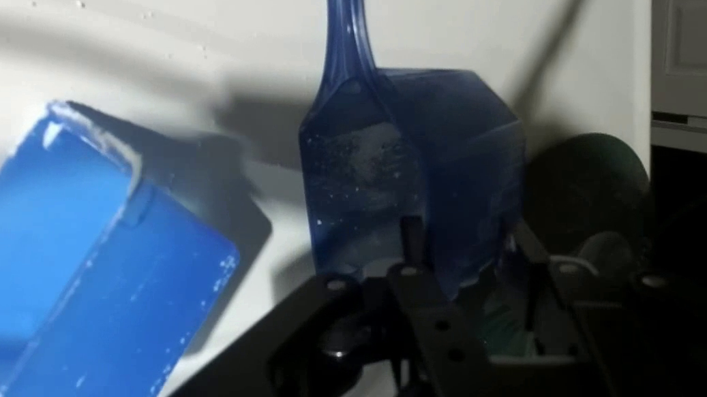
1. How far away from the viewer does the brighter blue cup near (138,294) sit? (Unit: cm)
12 centimetres
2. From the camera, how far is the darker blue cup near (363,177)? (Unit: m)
0.18 metres
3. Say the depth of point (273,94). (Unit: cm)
18 centimetres
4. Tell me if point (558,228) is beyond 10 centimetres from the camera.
Yes
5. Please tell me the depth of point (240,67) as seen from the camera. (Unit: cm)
17 centimetres
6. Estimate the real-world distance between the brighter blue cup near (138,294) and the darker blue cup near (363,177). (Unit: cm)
8 centimetres
